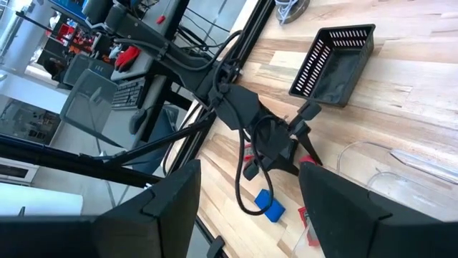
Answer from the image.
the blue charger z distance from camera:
0.449 metres
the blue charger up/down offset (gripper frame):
Down by 0.249 metres
